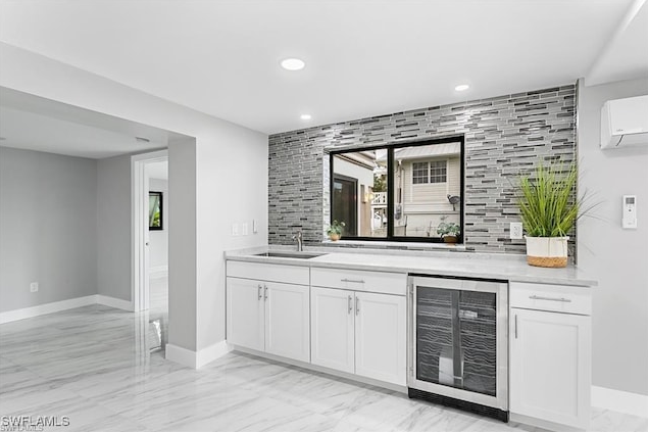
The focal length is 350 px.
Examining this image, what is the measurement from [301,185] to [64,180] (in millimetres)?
3713

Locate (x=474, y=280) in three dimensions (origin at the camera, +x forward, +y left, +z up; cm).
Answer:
(228, -98, -42)

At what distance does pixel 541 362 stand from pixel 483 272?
60 centimetres

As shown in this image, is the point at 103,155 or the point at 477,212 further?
the point at 103,155

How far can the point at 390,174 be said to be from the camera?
348 centimetres

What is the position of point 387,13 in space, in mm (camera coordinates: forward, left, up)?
(1655, -301, 960)

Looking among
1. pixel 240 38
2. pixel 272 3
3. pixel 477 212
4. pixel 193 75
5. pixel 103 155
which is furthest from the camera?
pixel 103 155

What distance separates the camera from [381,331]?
101 inches

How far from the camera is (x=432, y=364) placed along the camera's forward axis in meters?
2.41

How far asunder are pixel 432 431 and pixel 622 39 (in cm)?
240

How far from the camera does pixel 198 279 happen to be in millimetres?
3094

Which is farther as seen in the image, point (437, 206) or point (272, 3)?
point (437, 206)

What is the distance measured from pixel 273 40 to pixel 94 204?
4843 millimetres

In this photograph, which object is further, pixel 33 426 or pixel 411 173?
pixel 411 173

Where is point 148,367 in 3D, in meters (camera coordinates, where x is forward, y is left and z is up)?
(3.07, 1.54, -1.33)

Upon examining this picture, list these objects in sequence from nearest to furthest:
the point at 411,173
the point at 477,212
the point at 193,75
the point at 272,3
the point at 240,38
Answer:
the point at 272,3 → the point at 240,38 → the point at 193,75 → the point at 477,212 → the point at 411,173

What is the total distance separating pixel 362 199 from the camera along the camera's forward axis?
379cm

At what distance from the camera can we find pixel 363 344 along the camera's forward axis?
263 cm

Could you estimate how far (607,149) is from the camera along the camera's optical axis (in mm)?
2332

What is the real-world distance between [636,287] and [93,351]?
4535mm

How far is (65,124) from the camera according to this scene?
344cm

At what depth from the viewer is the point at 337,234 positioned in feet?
11.9

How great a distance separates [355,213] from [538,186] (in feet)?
5.85
